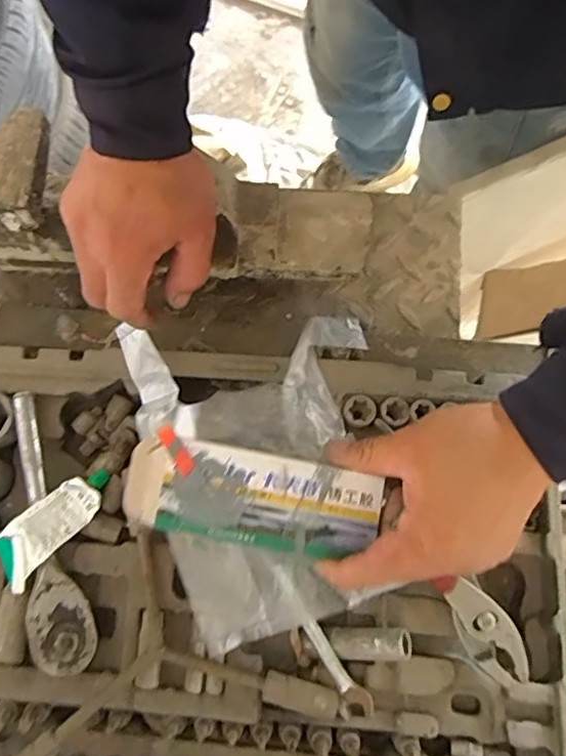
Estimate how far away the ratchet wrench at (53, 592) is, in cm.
42.7
